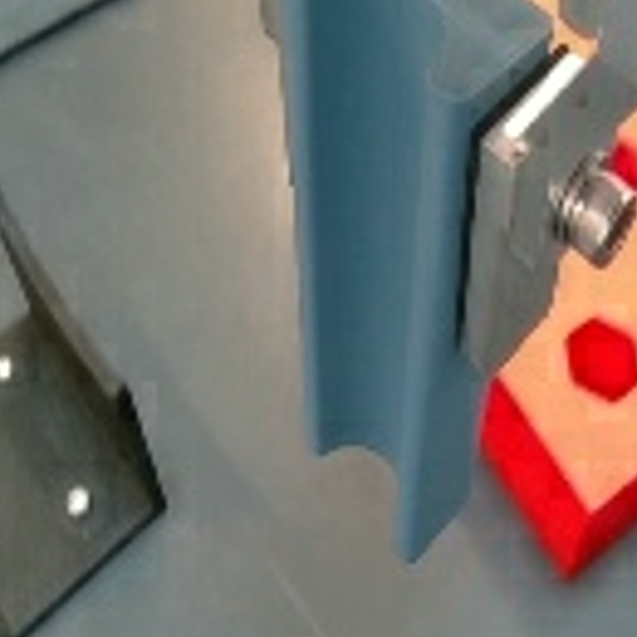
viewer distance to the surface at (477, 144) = 11.0 centimetres
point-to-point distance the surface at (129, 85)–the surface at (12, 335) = 16.4 centimetres
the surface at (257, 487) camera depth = 36.4 centimetres
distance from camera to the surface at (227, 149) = 47.9 centimetres
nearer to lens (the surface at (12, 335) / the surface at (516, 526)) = the surface at (516, 526)
